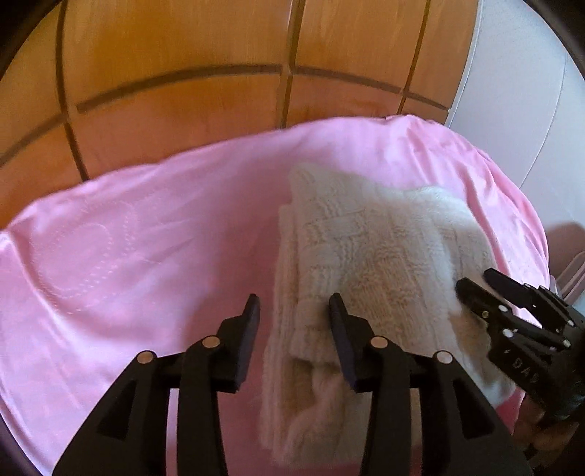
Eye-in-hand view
> the point at (306, 127) further from lens than the point at (233, 256)
(yes/no)
yes
> Where along the depth axis is the point at (458, 130), counting from the camera?
Relative to the camera, the point at (458, 130) sits at a depth of 62.8 centimeters.
> Please tell me the depth of the point at (434, 174) as seen from the camera.
The estimated depth of the point at (434, 174) from the camera is 37.2 centimeters.
> Checking: how far is the point at (210, 397) from the point at (434, 174)?
Between the point at (210, 397) and the point at (434, 174), the distance is 48.8 centimeters.
> Based on this photo, what's the distance between the point at (458, 130) and the point at (233, 256)?
The 3D distance between the point at (458, 130) and the point at (233, 256) comes to 96.9 centimeters.
> Which is the far one, the point at (366, 369) or the point at (157, 198)?
Of the point at (366, 369) and the point at (157, 198), the more remote from the camera is the point at (157, 198).
> how far the point at (306, 127) from the point at (366, 369)
The actual distance between the point at (306, 127) and the point at (366, 369) is close to 37.7 centimeters.
> From where this photo was taken, how far away is the point at (210, 397)?
The distance from the camera to the point at (210, 397) is 5.1 centimeters.
